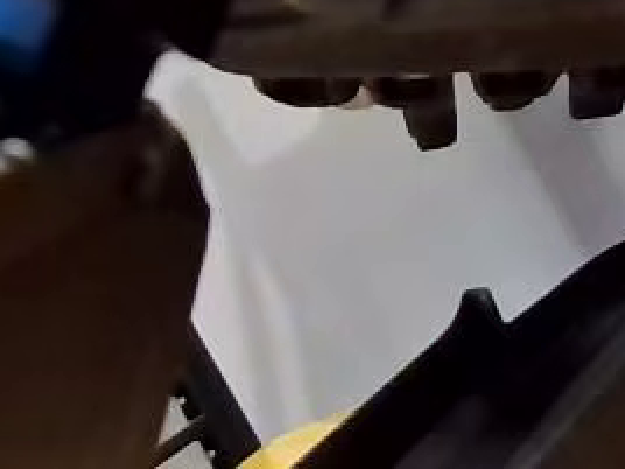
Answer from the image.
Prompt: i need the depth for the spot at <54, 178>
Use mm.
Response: 53

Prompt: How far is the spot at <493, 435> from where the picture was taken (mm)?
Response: 238

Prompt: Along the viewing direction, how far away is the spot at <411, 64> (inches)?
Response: 2.9

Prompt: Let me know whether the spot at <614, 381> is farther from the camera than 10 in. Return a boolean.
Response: false

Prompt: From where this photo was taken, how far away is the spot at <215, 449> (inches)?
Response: 28.7

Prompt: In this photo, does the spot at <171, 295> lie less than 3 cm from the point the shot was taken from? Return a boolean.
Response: false

